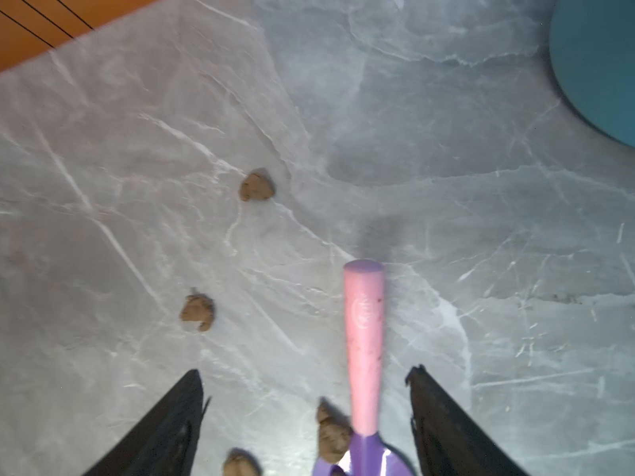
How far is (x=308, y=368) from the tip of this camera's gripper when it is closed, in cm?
11.4

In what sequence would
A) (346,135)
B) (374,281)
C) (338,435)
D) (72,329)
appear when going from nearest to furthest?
(374,281), (338,435), (346,135), (72,329)

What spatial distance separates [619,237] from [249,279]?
24.4cm

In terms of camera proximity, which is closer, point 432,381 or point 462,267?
point 432,381

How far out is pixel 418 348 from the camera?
0.186 m

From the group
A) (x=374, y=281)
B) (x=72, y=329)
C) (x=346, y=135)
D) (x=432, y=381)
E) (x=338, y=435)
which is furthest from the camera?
(x=72, y=329)

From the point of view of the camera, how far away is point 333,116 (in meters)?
0.219

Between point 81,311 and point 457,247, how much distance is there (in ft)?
1.156

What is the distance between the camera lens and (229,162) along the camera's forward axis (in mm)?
240

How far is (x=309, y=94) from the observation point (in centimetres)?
22.7

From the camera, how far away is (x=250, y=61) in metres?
0.246

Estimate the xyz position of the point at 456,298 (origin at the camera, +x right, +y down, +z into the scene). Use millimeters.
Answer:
(92, 37, 183)

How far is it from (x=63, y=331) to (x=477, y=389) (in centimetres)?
37.7

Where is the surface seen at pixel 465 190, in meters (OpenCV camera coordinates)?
(0.102, -0.031, 0.189)

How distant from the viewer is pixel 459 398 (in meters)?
0.177

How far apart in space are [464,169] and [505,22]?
10.4 centimetres

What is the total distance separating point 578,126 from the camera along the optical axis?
177 mm

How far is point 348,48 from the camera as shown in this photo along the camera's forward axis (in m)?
0.223

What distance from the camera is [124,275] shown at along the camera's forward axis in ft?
0.838

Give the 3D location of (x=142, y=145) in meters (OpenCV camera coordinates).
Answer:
(-0.184, -0.090, 0.269)

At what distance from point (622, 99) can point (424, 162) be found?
0.323 feet

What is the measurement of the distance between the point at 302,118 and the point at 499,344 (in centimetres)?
20.9

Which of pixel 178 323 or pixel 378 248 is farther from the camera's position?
pixel 178 323

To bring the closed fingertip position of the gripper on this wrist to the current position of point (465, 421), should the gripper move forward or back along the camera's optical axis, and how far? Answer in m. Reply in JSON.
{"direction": "back", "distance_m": 0.024}

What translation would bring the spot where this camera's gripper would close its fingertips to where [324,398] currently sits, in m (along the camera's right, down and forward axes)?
(0.008, 0.060, 0.101)

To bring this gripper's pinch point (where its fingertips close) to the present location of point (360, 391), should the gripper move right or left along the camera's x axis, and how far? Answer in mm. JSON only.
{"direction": "right", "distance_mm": 30}

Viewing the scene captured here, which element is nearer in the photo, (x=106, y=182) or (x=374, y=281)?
(x=374, y=281)
